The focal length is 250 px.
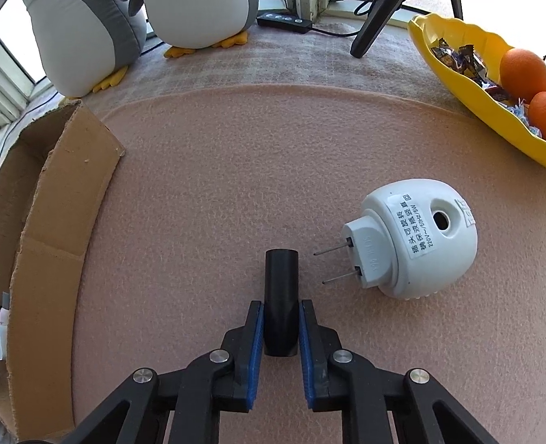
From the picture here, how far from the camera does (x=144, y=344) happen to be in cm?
12.7

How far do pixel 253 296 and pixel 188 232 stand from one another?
0.187 feet

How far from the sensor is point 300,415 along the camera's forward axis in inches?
4.08

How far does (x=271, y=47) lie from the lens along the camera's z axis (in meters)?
0.222

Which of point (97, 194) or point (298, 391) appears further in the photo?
point (97, 194)

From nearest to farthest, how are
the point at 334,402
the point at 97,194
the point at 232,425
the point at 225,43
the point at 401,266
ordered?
the point at 334,402, the point at 401,266, the point at 232,425, the point at 97,194, the point at 225,43

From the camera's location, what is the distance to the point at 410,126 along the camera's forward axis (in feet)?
0.531

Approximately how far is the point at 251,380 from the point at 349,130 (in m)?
0.162

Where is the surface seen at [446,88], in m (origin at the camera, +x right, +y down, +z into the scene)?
(0.168, -0.137, 0.178)

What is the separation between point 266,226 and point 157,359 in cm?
10.5

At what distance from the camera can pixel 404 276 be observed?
82mm

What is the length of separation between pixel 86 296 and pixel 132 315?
50 mm

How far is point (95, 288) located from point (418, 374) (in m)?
0.196

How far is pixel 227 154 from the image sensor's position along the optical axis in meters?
0.168

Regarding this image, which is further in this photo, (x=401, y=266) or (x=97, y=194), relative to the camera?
(x=97, y=194)

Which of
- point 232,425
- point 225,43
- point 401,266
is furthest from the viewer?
point 225,43

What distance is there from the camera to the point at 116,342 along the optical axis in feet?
0.423

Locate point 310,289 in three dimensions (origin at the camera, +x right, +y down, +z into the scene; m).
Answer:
(0.020, 0.036, 0.129)

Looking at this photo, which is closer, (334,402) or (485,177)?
(334,402)

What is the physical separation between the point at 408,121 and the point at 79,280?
278 millimetres

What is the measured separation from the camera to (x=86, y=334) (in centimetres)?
13.3

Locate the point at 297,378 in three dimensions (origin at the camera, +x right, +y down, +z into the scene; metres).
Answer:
(0.012, 0.081, 0.112)

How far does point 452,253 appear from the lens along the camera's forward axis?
8.1 centimetres
